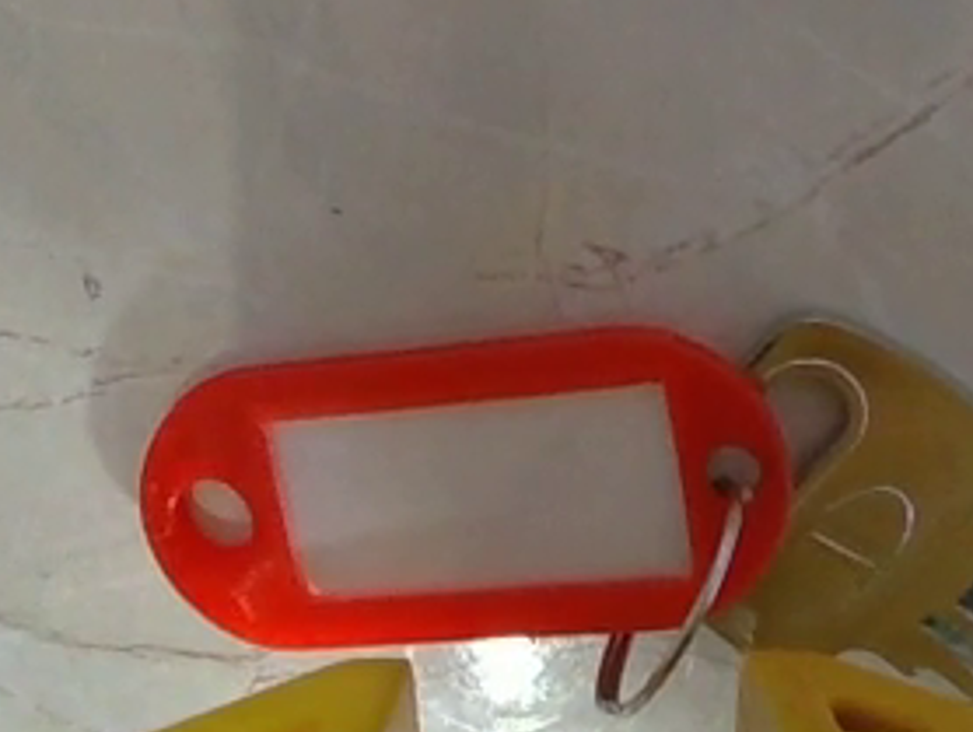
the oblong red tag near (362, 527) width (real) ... 0.022 metres
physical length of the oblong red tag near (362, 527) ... 0.049 metres
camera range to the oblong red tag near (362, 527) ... 0.103 metres
